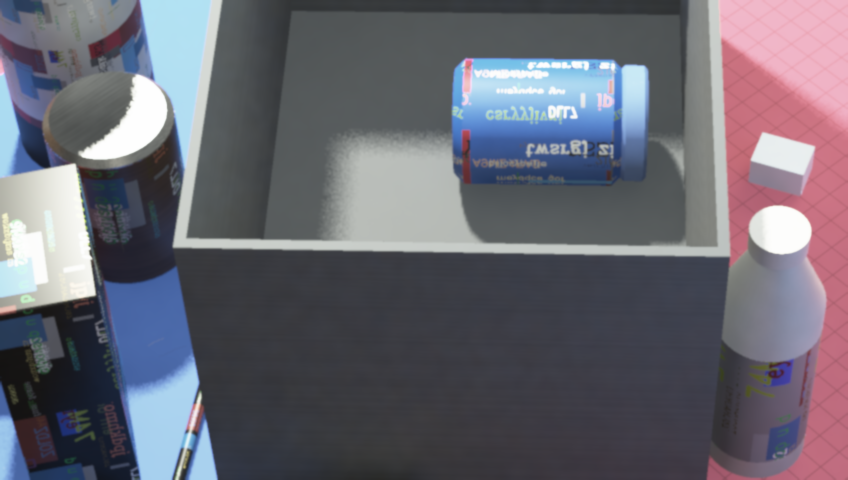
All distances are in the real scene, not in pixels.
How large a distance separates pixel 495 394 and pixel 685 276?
133 mm

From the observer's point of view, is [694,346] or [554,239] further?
[554,239]

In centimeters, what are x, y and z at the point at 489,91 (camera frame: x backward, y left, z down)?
(-133.4, -3.8, -8.6)

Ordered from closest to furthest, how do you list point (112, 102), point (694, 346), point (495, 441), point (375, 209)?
point (694, 346) < point (495, 441) < point (112, 102) < point (375, 209)

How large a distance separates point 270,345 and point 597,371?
0.162m

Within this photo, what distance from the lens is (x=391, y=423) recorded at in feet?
3.882

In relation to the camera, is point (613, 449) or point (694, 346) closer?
point (694, 346)

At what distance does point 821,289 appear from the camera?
116.5cm

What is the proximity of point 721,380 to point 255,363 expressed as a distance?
0.805 ft

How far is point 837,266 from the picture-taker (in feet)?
4.400

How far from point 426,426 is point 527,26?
373mm

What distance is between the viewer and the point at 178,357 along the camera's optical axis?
4.314 ft

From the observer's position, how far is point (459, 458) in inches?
47.43

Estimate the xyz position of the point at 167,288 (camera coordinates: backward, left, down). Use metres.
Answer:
(-1.347, 0.150, 0.028)

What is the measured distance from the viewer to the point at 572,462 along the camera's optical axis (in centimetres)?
120.2

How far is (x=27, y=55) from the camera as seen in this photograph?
132.7 cm

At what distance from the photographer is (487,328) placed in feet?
3.664
